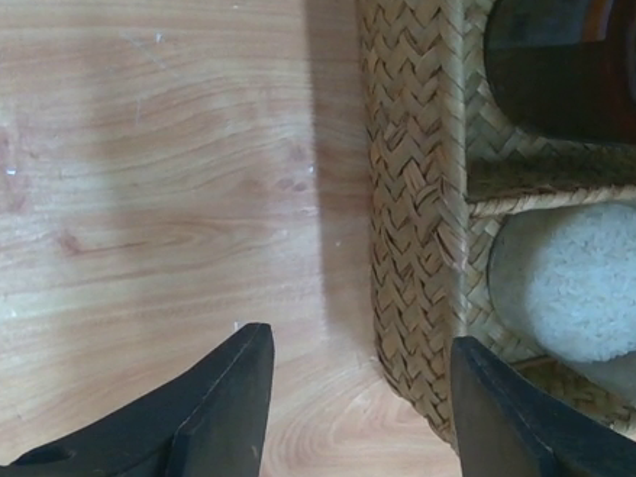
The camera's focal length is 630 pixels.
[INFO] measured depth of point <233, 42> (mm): 201
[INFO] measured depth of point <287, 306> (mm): 226
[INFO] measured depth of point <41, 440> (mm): 211
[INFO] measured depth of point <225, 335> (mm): 222
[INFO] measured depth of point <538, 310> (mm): 221
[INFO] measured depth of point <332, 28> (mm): 209
